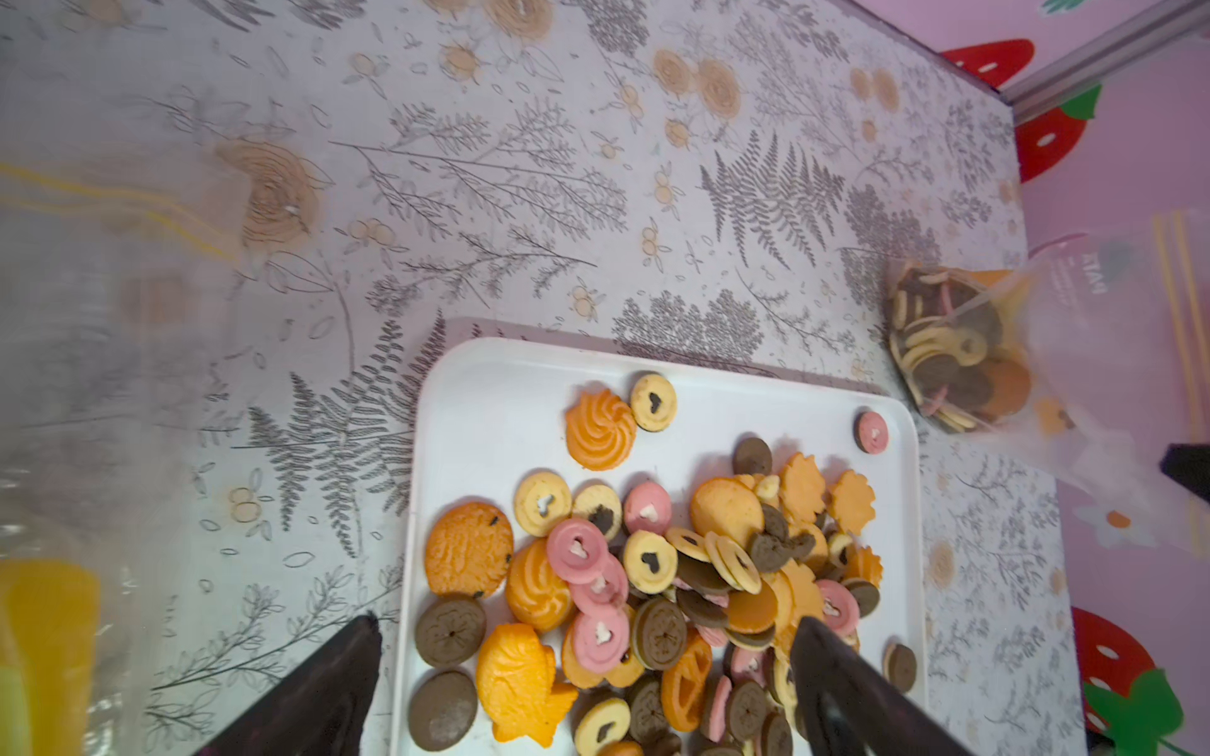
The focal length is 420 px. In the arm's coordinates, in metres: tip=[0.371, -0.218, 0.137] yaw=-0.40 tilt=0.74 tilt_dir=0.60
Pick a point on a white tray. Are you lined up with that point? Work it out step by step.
White tray: at (501, 389)
Where the gripper would land, going straight down: (482, 539)
Error right in the picture ≈ 0.009 m
Error up in the picture ≈ 0.067 m
Picture right, in the arm's axes = (cos(yaw), sin(yaw)) = (cos(-0.40), sin(-0.40)) = (0.921, -0.389)
Picture up, in the arm's axes = (-sin(yaw), cos(yaw)) = (0.389, 0.921)
Move = error right * picture right + error up * picture up = 0.009 * (0.921, -0.389) + 0.067 * (0.389, 0.921) = (0.034, 0.058) m
Goal = tip + move = (0.371, -0.218) + (0.034, 0.058) = (0.405, -0.160) m
Length of the move = sqrt(0.034^2 + 0.058^2) = 0.067 m
Lined up (within 0.02 m)? 0.067 >= 0.02, so no
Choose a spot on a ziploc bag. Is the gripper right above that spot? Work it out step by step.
Ziploc bag: at (1052, 360)
Where the gripper would land, going straight down: (482, 539)
Error right in the picture ≈ 0.348 m
Error up in the picture ≈ 0.093 m
Picture right, in the arm's axes = (cos(yaw), sin(yaw)) = (cos(-0.40), sin(-0.40)) = (0.921, -0.389)
Picture up, in the arm's axes = (-sin(yaw), cos(yaw)) = (0.389, 0.921)
Move = error right * picture right + error up * picture up = 0.348 * (0.921, -0.389) + 0.093 * (0.389, 0.921) = (0.357, -0.050) m
Goal = tip + move = (0.371, -0.218) + (0.357, -0.050) = (0.728, -0.268) m
Length of the move = sqrt(0.357^2 + (-0.050)^2) = 0.360 m
Lined up (within 0.02 m)? 0.360 >= 0.02, so no
